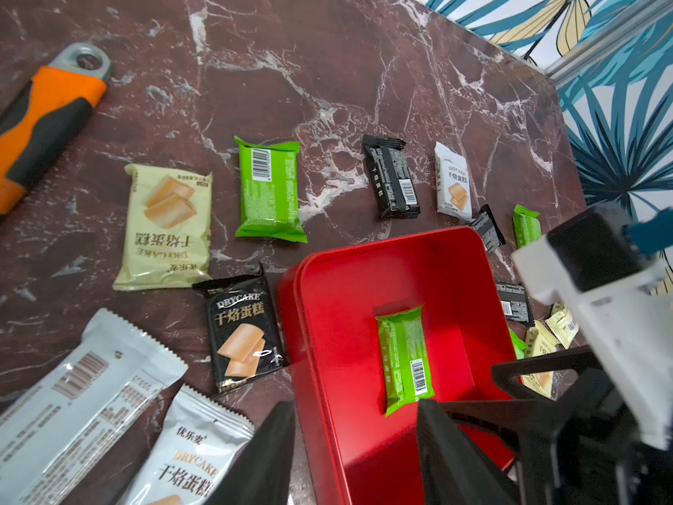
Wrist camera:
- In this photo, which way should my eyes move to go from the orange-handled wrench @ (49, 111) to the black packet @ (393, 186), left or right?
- Right.
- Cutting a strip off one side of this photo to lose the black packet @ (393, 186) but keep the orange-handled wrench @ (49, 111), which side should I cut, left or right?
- Right.
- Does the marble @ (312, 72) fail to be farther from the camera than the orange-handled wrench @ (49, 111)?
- No.
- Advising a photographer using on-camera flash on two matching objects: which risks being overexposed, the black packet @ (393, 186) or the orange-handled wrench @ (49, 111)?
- The orange-handled wrench.
